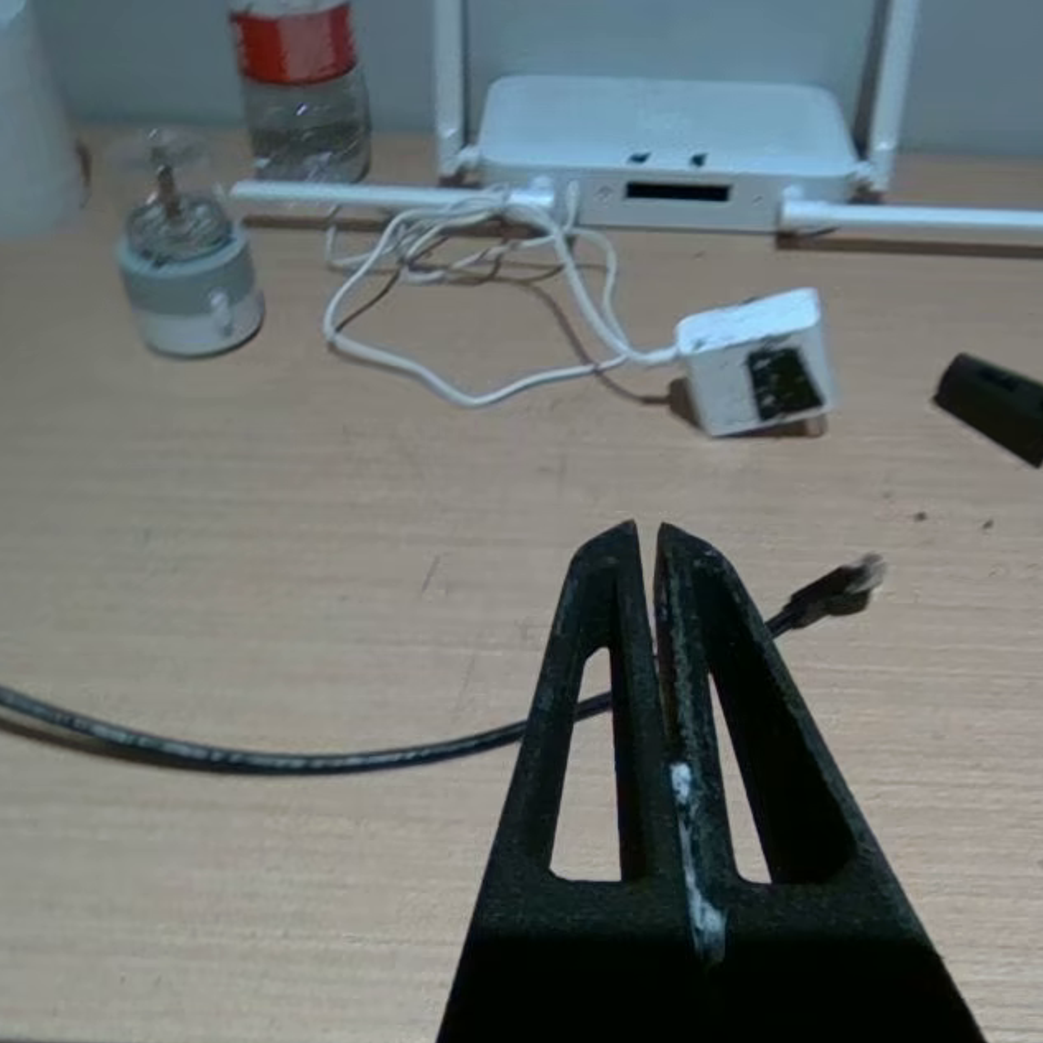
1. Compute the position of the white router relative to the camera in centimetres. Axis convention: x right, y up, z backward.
6.2, 23.6, -56.2
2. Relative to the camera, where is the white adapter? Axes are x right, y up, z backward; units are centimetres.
7.8, 10.0, -43.2
